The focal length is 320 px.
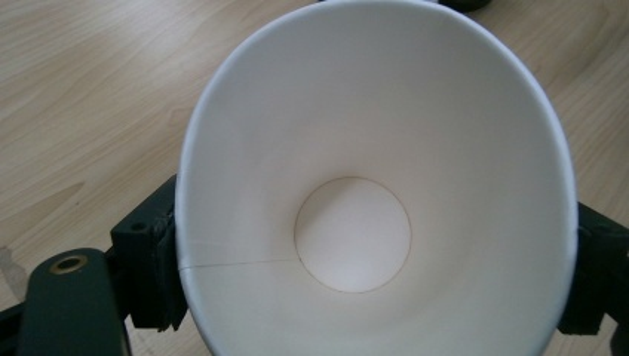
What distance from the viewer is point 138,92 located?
23.1 cm

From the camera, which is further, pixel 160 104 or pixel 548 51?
pixel 548 51

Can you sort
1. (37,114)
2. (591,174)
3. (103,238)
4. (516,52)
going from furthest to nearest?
(516,52) → (591,174) → (37,114) → (103,238)

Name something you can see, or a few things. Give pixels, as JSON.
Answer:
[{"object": "cup", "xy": [379, 193]}]

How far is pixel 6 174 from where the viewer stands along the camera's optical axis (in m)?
0.197

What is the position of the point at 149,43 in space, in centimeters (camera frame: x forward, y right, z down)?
(25.1, -13.0, -10.6)

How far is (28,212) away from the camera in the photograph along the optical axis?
0.620ft

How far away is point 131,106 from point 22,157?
2.81 inches

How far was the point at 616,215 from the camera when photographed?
0.227 metres

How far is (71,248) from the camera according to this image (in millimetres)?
183

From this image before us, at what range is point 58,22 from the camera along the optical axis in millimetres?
251

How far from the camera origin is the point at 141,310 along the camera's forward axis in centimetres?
6.8

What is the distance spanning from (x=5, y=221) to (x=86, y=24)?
6.38 inches

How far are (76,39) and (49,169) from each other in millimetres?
113

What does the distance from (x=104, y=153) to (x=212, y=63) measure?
0.102 meters

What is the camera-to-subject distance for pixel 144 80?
0.774ft

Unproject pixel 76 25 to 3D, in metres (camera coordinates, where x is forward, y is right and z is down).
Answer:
(0.252, -0.188, -0.120)

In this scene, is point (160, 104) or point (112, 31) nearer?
point (160, 104)
